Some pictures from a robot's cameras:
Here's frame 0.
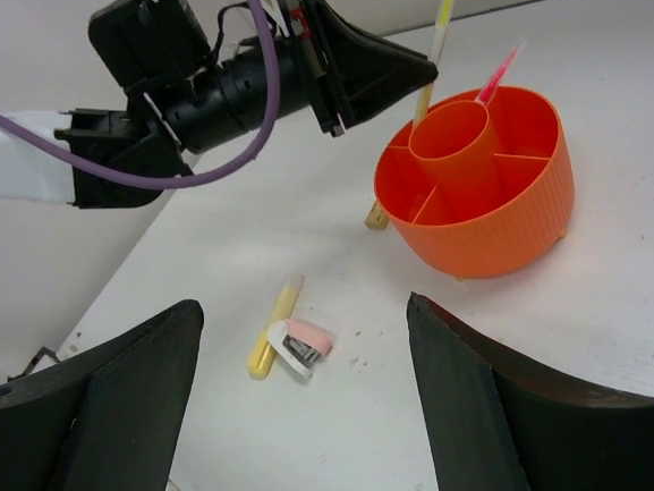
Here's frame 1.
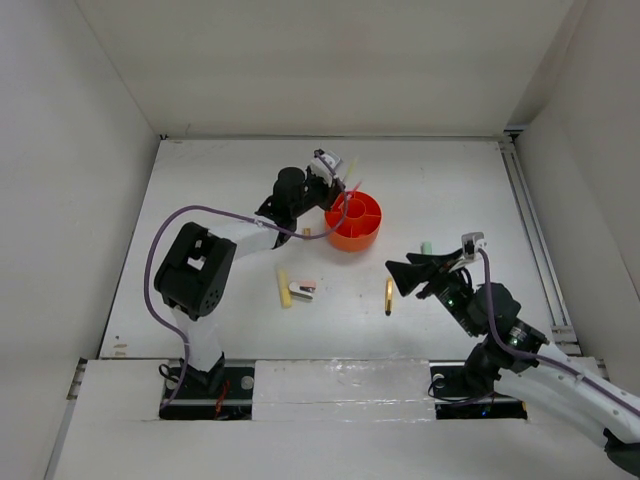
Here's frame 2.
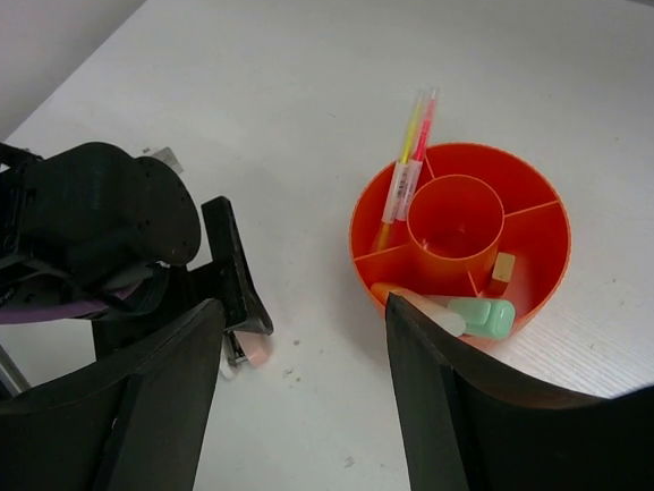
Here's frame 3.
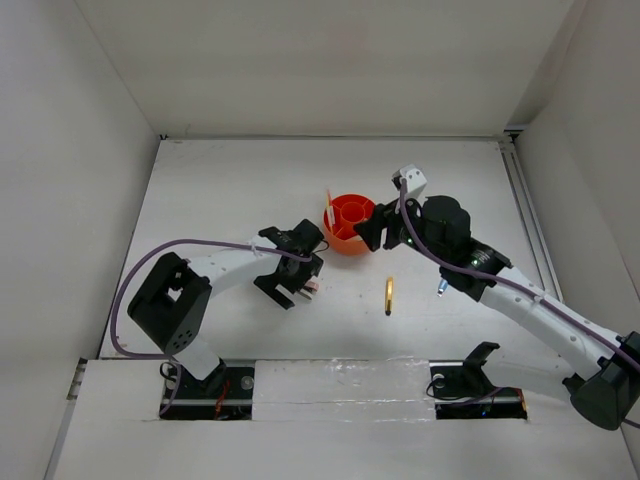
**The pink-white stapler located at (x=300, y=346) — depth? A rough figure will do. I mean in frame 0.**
roughly 42 centimeters

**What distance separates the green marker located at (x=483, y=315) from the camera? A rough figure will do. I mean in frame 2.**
roughly 26 centimeters

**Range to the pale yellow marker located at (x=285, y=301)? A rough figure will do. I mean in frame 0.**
roughly 48 centimeters

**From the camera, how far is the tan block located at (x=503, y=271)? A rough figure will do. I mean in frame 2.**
roughly 33 centimeters

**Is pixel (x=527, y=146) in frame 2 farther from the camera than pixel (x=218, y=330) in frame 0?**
nope

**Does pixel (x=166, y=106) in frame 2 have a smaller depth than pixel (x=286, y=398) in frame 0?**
nope

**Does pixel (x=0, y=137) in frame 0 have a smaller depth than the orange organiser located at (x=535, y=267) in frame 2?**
yep

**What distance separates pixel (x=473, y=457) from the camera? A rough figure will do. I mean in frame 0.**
roughly 9 centimeters

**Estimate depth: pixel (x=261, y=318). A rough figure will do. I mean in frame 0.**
roughly 50 centimeters

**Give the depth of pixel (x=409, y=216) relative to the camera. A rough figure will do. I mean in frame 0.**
roughly 40 centimeters

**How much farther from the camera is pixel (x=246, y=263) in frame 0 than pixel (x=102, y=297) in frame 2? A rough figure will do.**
34 centimeters

